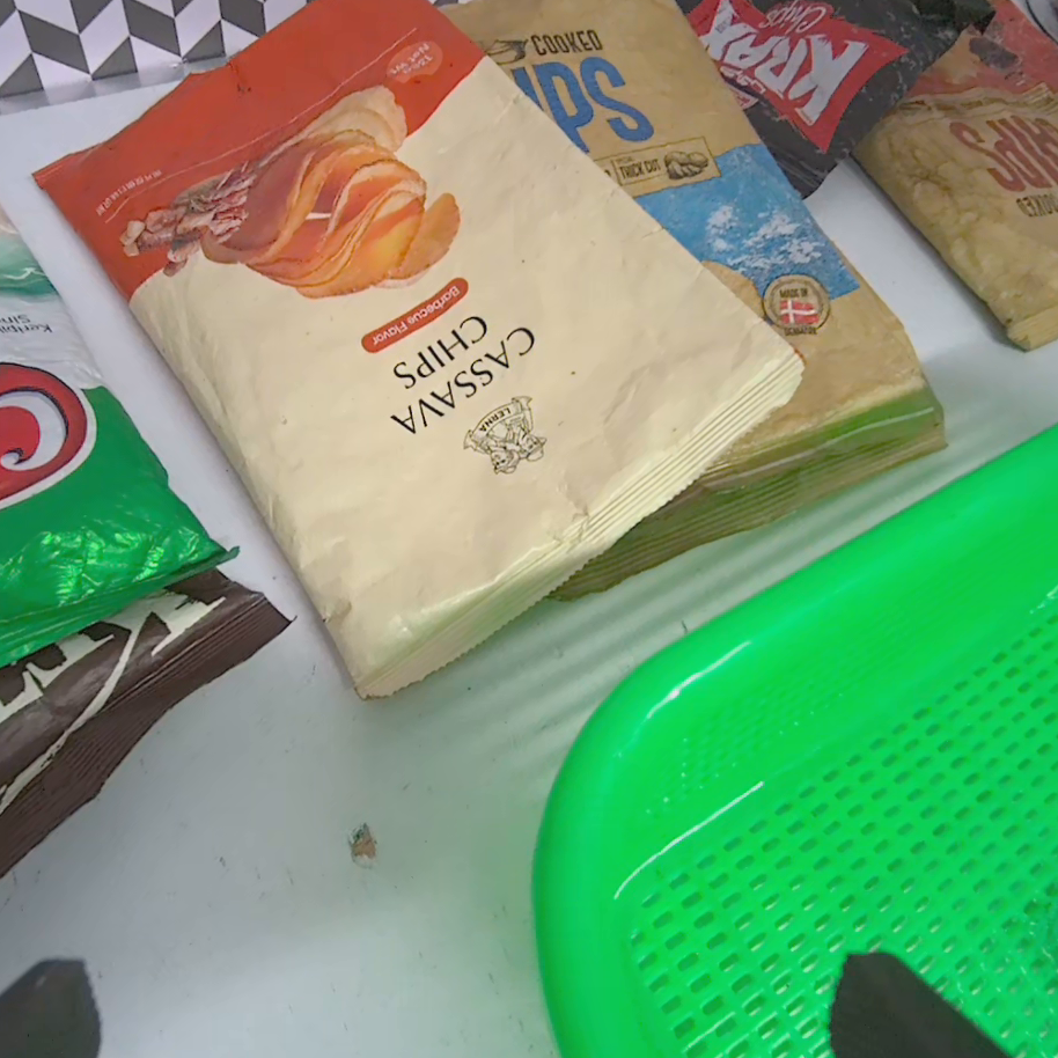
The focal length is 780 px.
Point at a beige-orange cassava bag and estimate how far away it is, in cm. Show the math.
Location: (456, 352)
Edges: (217, 434), (615, 183)
Span in the image = √((615 - 217)² + (434 - 183)²) = 471 px
Actual span ≈ 19.2 cm
Depth = focal length · actual span / span in the image = 780 · 19.2 / 471 = 31.8 cm
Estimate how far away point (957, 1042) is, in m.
0.074
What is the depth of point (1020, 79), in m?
0.496
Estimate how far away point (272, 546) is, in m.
0.309
